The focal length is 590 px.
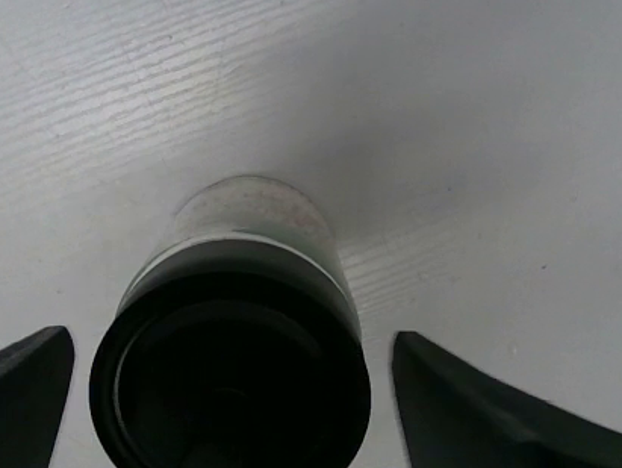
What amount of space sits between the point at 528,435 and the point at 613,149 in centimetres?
17.6

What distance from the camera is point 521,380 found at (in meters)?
0.25

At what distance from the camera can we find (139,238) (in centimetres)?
22.3

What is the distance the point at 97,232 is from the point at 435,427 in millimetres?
155

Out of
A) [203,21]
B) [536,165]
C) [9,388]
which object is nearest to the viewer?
[9,388]

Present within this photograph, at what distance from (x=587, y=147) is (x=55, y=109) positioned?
0.19 metres

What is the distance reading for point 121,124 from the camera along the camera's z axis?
213mm

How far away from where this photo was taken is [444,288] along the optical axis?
0.776 ft

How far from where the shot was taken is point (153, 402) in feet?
0.38

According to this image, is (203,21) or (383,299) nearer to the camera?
(203,21)

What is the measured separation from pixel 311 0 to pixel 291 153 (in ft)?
0.17

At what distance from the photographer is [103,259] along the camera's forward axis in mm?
224

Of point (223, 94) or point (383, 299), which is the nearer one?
point (223, 94)

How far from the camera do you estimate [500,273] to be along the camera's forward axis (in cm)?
23.7

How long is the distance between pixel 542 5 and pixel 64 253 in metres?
0.19

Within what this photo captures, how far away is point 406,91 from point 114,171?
110 mm

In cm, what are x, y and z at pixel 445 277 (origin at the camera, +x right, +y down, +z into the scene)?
(5.2, 1.7, 23.6)

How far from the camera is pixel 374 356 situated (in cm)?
24.2

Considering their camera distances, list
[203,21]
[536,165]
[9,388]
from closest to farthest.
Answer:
1. [9,388]
2. [203,21]
3. [536,165]

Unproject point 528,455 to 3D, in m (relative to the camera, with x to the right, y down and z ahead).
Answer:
(0.028, 0.029, 0.078)

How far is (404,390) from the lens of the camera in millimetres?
138

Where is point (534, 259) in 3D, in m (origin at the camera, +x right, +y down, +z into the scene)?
(0.086, 0.010, 0.236)
